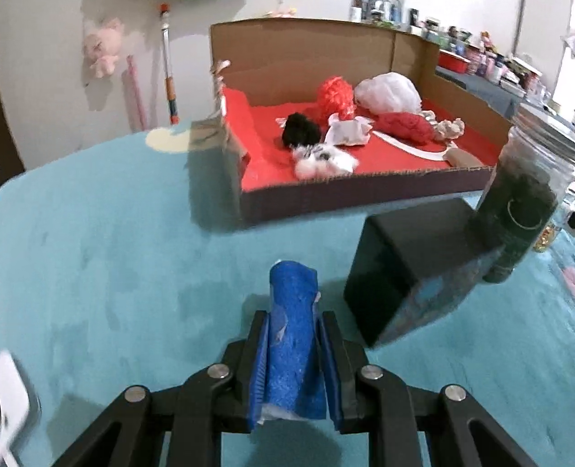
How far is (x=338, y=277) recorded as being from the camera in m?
0.17

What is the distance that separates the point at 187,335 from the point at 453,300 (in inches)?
5.90

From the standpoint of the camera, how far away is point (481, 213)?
0.539 feet

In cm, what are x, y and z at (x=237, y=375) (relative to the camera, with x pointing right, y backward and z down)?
(-1.6, -7.6, 4.3)

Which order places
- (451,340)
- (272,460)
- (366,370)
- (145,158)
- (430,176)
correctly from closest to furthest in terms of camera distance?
1. (366,370)
2. (272,460)
3. (451,340)
4. (430,176)
5. (145,158)

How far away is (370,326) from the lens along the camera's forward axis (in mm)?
133

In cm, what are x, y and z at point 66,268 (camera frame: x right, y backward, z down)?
(-18.0, -17.2, 2.5)

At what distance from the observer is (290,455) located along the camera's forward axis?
0.323 ft

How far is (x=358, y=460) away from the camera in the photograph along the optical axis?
0.313 feet

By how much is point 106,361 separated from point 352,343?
0.453 feet

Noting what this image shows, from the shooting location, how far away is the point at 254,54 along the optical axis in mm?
327

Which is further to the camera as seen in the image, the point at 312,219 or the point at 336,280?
the point at 312,219

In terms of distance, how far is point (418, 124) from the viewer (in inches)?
11.91

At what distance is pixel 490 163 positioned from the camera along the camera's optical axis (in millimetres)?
300

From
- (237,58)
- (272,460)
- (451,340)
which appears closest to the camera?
(272,460)

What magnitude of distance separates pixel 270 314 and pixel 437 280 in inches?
2.85

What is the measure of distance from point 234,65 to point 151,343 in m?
0.35

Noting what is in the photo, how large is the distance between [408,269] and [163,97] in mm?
1290

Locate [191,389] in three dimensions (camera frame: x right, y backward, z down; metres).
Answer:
(-0.028, -0.067, 0.044)

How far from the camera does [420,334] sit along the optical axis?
14.4 cm

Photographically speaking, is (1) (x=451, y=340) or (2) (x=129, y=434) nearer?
(2) (x=129, y=434)

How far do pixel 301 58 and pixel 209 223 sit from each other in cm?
29.4

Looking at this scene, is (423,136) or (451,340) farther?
(423,136)
